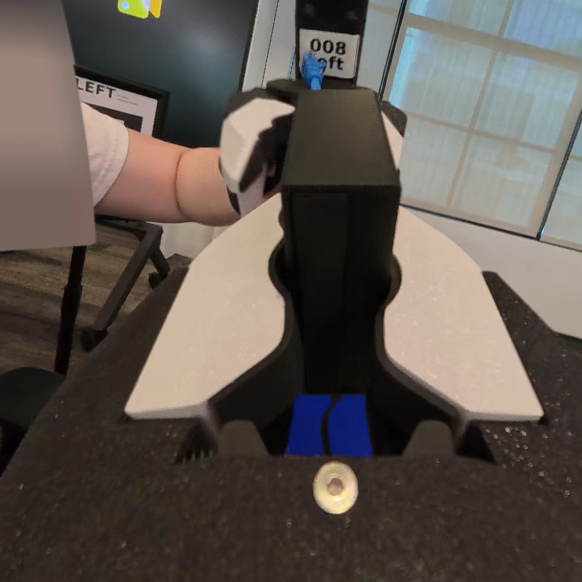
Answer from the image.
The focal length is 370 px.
> In this image, is the black switch seen at (341,173) over 0.11 feet away from the camera?
yes
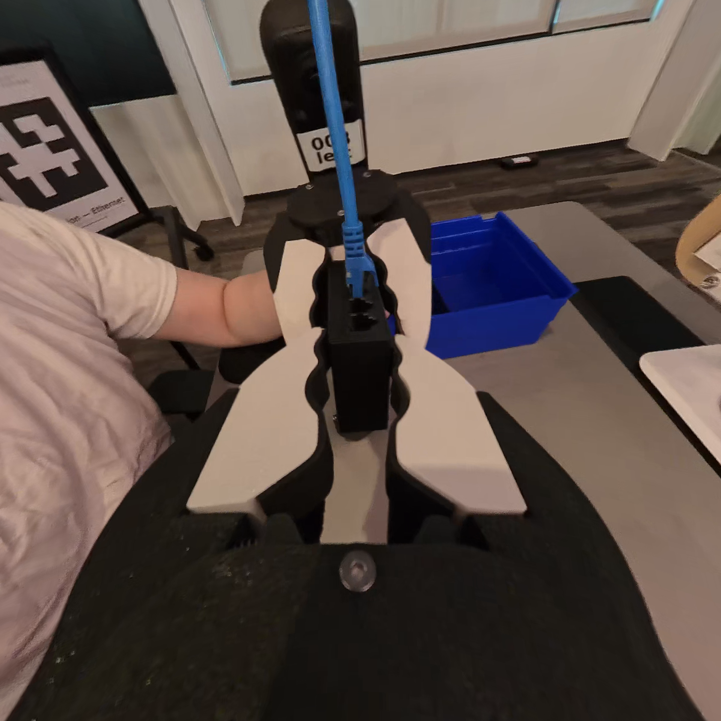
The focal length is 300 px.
> In this image, is the point at (604,232) over 2.7 feet away from the camera?
no
